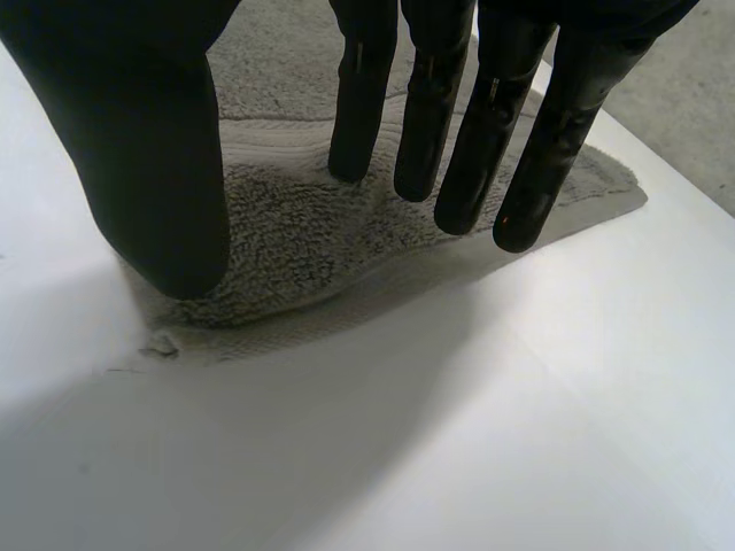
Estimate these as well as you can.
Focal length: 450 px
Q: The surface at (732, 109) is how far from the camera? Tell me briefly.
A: Around 52.8 cm.
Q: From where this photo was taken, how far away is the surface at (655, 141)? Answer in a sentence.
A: The depth is 58.4 cm.
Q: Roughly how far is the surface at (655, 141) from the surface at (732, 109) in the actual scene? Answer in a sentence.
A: They're about 8.1 cm apart.
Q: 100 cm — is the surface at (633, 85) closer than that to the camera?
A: yes
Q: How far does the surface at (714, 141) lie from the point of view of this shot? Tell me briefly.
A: Roughly 54.5 cm.
